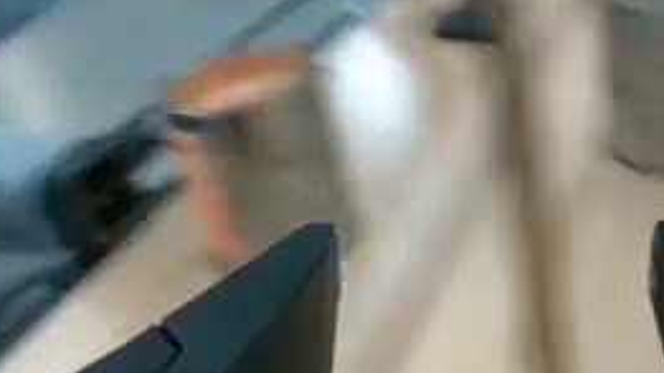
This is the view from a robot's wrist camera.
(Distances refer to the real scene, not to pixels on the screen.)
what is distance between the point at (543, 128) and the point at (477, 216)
Approximately 8.8 cm
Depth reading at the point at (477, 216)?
Approximately 39.9 cm
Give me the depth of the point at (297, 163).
Approximately 37.6 cm
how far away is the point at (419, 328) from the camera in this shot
Approximately 34.2 cm
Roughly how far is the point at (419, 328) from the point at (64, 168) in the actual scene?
Approximately 20.2 cm
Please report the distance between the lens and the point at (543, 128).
Approximately 45.5 cm
